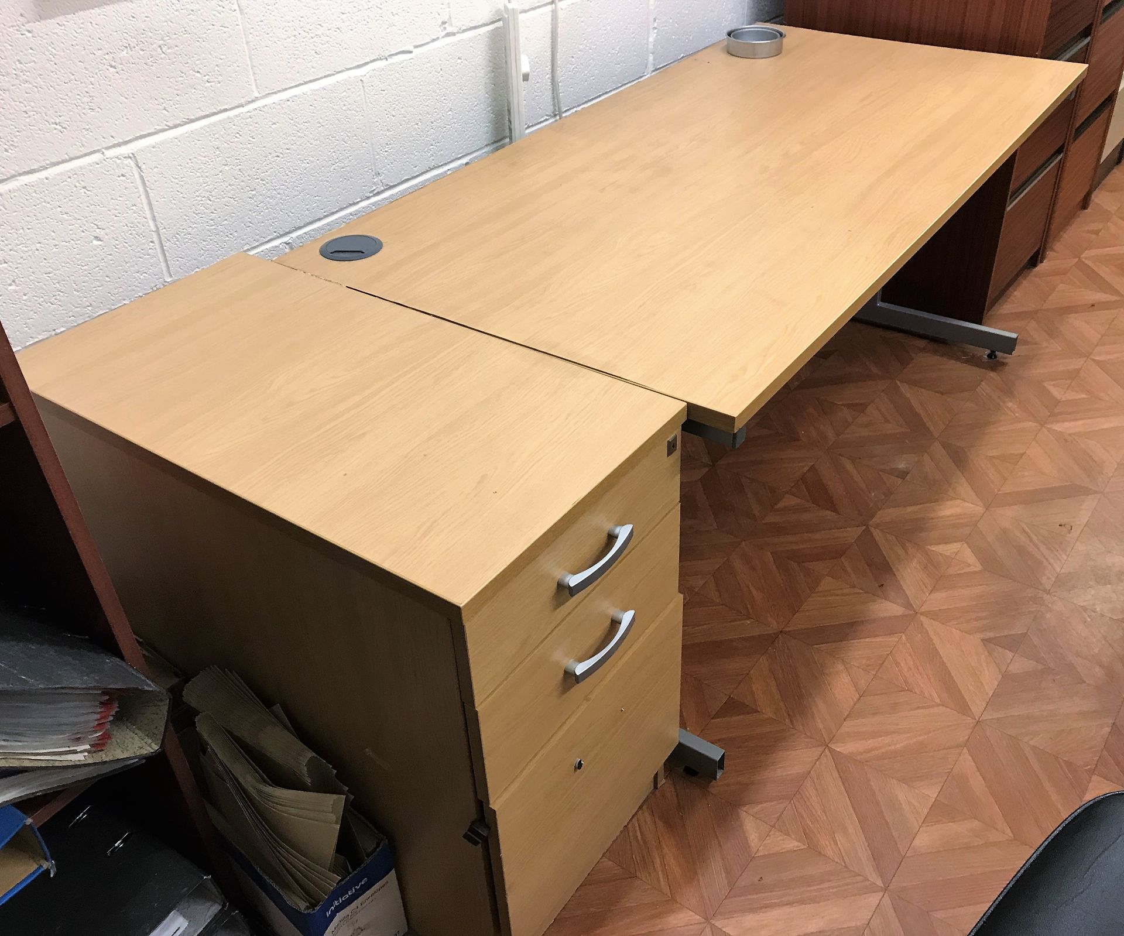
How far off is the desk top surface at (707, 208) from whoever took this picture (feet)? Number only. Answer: 9.6
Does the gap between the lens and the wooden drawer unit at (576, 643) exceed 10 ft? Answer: no
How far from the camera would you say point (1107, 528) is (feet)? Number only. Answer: 11.4
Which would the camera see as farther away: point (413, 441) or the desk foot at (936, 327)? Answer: desk foot at (936, 327)
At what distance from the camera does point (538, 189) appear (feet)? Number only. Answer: 10.1
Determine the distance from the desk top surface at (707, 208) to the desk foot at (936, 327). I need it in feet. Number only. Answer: 4.9
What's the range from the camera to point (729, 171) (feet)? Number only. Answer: 10.1
